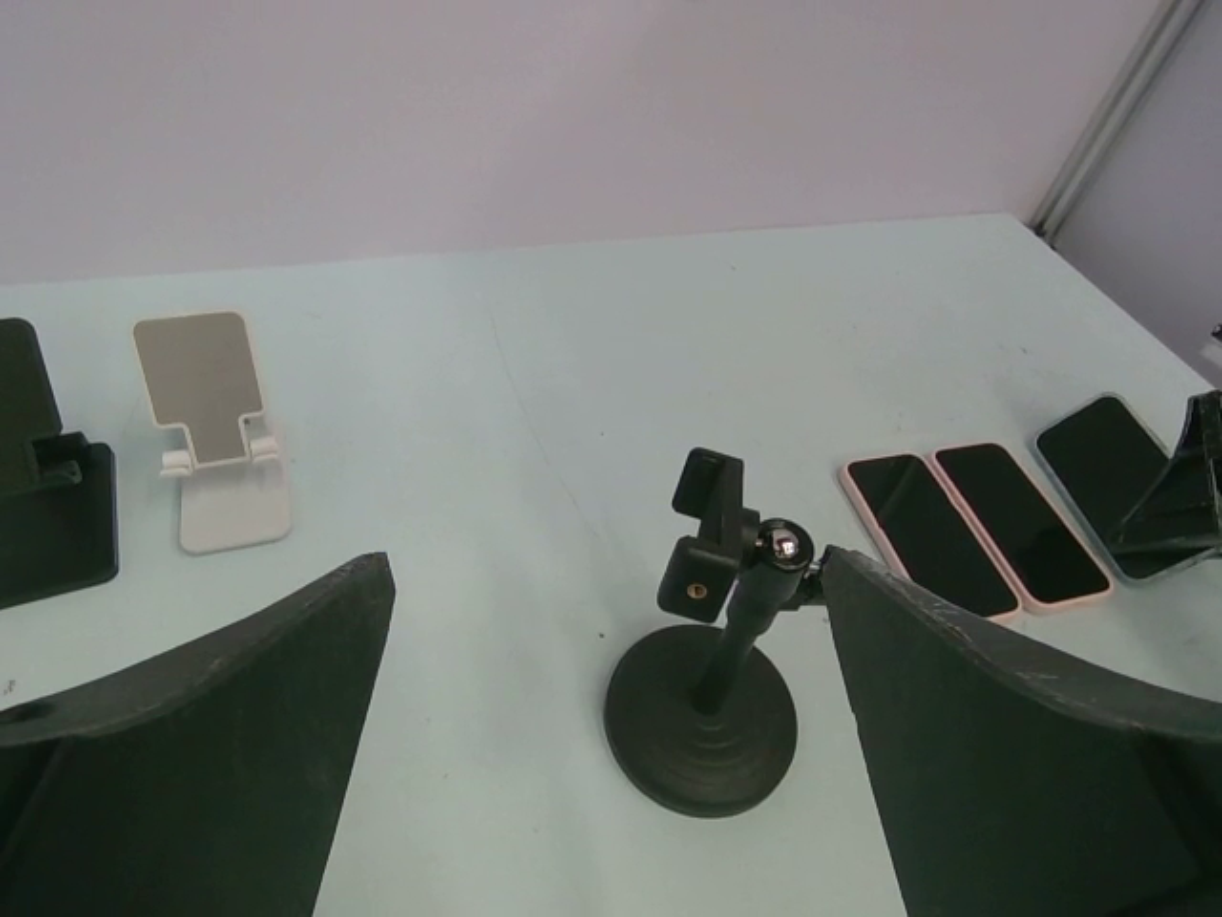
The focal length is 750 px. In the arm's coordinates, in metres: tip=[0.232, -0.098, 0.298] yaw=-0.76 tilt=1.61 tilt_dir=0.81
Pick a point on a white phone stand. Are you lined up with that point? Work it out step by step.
White phone stand: pixel (197, 362)
Where the gripper would land if lowered vertically: (547, 890)
Offset right in the image ~ -0.226 m
Offset up in the image ~ 0.253 m
Image right, in the arm's axes = (cos(yaw), sin(yaw)) = (cos(-0.76), sin(-0.76)) = (0.725, -0.689)
Image up, in the arm's axes = (-sin(yaw), cos(yaw)) = (0.689, 0.725)
Move = offset right * image right + offset up * image up = -0.226 * (0.725, -0.689) + 0.253 * (0.689, 0.725) = (0.010, 0.339) m
Goal = tip + move = (0.232, -0.098) + (0.010, 0.339) = (0.242, 0.241) m
Distance to move = sqrt(0.010**2 + 0.339**2) = 0.339 m
Lined up (within 0.02 m)? 0.339 >= 0.02, so no
